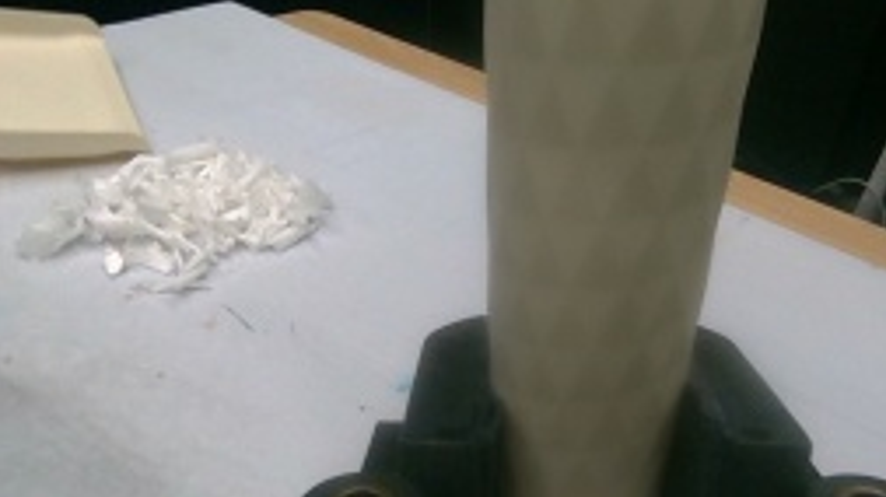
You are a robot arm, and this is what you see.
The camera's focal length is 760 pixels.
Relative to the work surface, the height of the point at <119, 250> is 0.000 metres.
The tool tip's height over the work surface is 0.141 metres.
